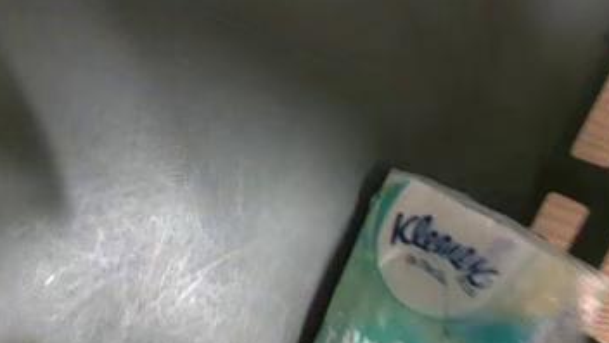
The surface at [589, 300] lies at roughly 11.9 centimeters from the camera.
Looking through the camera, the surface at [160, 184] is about 13.3 centimeters away.
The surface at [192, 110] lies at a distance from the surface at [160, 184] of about 1.9 centimeters.
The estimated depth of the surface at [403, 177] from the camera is 14.3 centimeters.
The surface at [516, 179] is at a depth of 15.5 centimeters.
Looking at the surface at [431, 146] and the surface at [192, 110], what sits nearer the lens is the surface at [192, 110].
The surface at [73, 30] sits 11.9 centimeters from the camera.
